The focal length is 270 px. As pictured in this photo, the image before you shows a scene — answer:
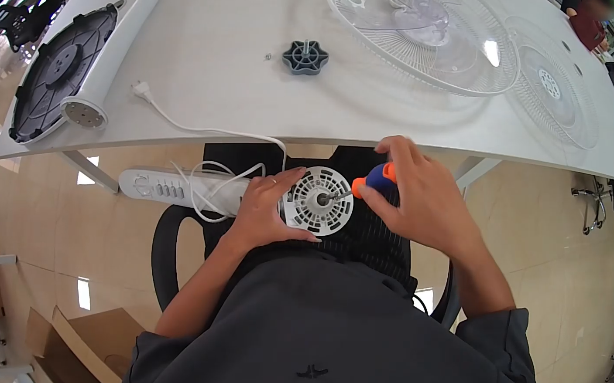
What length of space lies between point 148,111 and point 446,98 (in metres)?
0.55

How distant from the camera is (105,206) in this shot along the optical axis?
1.08m

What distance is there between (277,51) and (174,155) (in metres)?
1.01

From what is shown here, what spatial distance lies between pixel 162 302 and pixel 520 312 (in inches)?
23.86

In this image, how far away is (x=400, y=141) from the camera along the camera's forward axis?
26.7cm

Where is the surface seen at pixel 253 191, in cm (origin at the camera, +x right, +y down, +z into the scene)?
(-8.4, 0.0, 41.5)

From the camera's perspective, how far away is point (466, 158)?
2.659 ft

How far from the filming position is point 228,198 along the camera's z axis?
18.04 inches

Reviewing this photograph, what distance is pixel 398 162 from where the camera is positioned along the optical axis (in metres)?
0.26

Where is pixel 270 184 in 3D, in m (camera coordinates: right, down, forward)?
(-0.057, -0.010, 0.415)

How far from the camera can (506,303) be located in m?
0.27

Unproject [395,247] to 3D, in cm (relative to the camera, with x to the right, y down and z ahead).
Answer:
(16.4, 10.6, 47.5)

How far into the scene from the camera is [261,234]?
1.309ft

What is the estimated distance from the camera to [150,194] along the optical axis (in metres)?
0.49

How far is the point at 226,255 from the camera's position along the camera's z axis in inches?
15.02

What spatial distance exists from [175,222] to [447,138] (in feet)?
1.72
